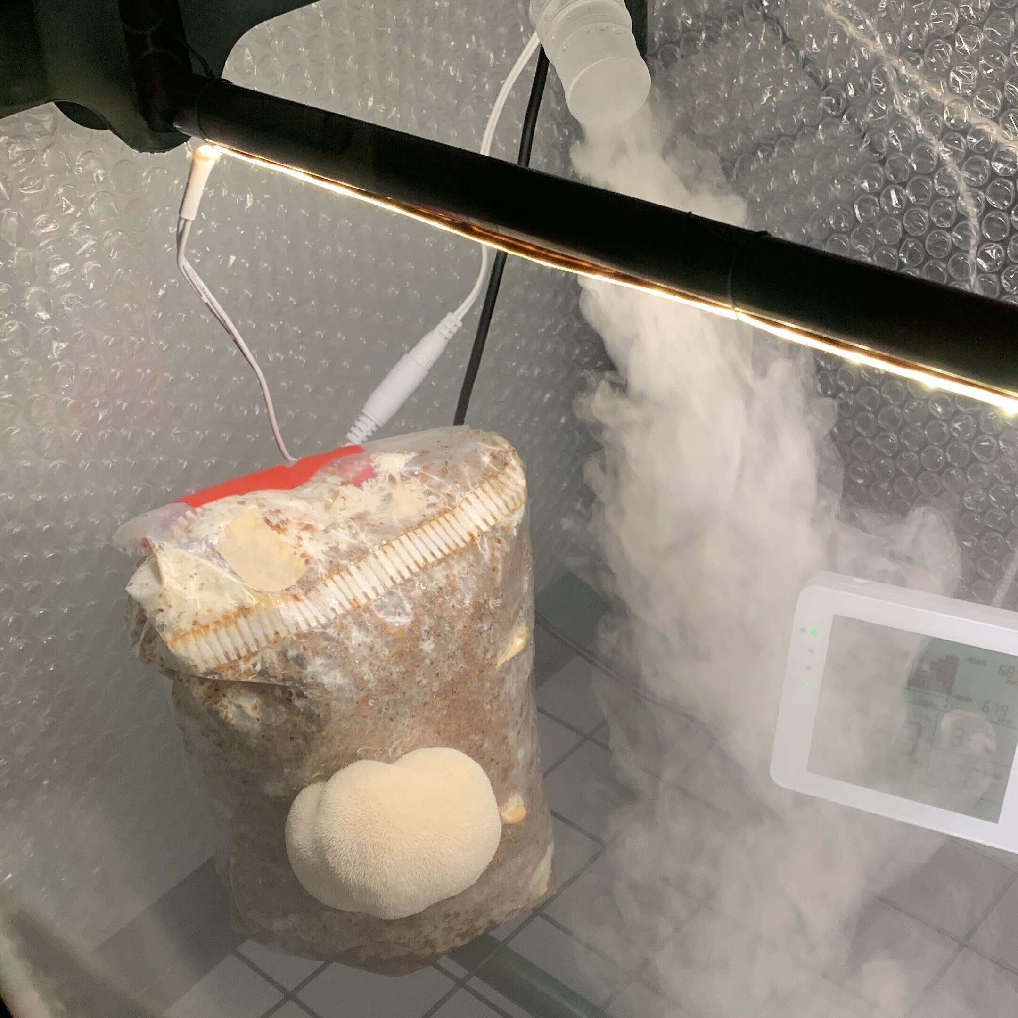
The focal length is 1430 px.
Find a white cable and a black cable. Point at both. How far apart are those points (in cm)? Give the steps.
White cable: at (453, 320), depth ~ 66.3 cm
Black cable: at (502, 255), depth ~ 72.6 cm
Difference across the image ~ 4.7 cm
Depth difference = 72.6 - 66.3 = 6.3 cm
Straight-line distance = sqrt(difference across the image**2 + depth difference**2) = sqrt(4.7**2 + 6.3**2) = 7.9 cm
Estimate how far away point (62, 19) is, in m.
0.530
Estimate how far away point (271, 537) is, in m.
0.560
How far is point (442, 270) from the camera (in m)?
0.799
